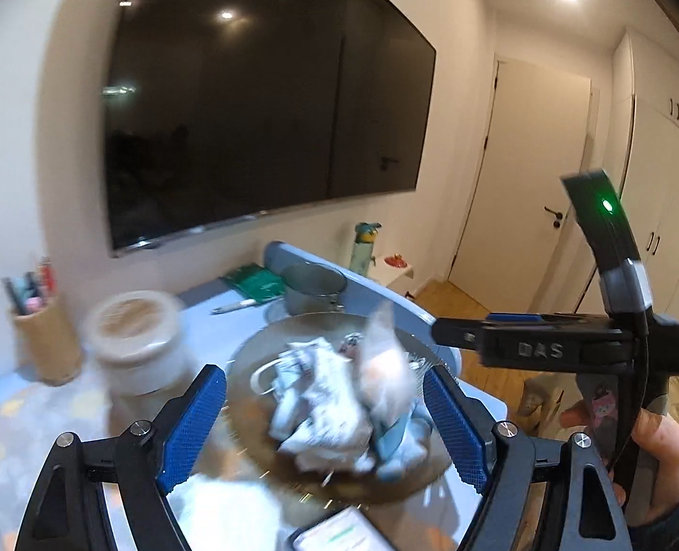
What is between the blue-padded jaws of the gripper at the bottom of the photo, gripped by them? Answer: Nothing, the jaws are open.
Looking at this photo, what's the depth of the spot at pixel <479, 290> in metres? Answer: 2.342 m
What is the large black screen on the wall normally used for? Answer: It is normally used for watching shows, films or other video.
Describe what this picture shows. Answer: A pair of gripper jaws reaches over a cluttered table with a bowl of wrapped items, a lidded jar and a pen holder, while a hand holds another black device on the right and a large TV hangs on the wall.
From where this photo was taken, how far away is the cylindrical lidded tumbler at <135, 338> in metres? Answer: 0.130 m
